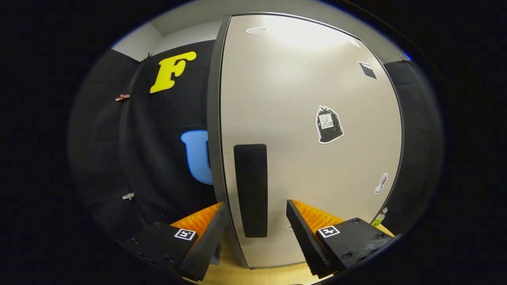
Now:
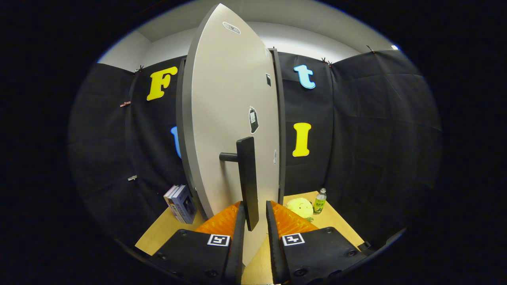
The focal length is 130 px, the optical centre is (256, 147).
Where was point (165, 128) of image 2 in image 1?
[173, 133]
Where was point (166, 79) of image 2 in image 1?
[179, 66]
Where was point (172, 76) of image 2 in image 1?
[188, 62]
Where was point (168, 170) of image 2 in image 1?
[176, 189]
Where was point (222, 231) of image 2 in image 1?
on the gripper
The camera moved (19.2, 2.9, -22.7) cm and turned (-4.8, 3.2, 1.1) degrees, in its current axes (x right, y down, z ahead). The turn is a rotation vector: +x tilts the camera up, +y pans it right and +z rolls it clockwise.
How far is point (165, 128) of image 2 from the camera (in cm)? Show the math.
Match in image 1: (173, 133)
Lens distortion: too large to triangulate
Estimated depth ≈ 70.9 cm
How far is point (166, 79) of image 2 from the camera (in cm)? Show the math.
Match in image 1: (179, 66)
Lens distortion: too large to triangulate
Estimated depth ≈ 62.9 cm
